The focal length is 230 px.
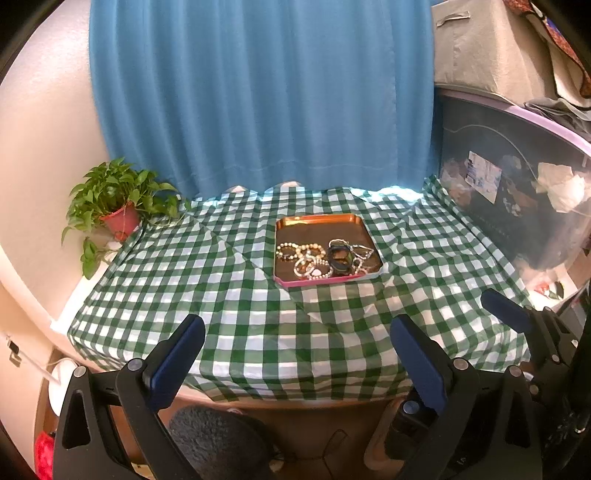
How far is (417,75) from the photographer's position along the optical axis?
0.49 meters

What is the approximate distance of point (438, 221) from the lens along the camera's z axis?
639mm

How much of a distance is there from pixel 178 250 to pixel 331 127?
60.9 cm

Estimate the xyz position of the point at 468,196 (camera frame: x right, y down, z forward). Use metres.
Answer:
(0.565, -0.172, 0.573)

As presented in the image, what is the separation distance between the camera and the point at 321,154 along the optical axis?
70.0 cm

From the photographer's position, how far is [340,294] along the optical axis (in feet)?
1.51

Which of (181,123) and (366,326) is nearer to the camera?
(366,326)

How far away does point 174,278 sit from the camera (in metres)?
0.53

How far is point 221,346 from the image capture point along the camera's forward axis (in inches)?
14.96

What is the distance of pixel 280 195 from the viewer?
0.82m

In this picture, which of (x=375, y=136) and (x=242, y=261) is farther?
(x=375, y=136)

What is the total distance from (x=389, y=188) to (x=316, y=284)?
22.28 inches

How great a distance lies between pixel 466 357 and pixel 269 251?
530 mm

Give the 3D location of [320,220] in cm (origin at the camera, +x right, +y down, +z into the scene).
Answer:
(7.2, -8.6, 67.2)

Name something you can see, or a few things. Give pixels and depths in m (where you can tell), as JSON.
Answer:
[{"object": "dark storage bin", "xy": [517, 184]}, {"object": "potted plant", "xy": [118, 210], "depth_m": 0.566}, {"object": "blue curtain", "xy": [258, 92], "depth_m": 0.590}, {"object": "copper tray", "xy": [317, 220], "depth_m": 0.672}]

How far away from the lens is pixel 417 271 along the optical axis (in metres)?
0.48

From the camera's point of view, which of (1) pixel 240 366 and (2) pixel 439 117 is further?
(2) pixel 439 117

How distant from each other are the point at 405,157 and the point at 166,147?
0.85m
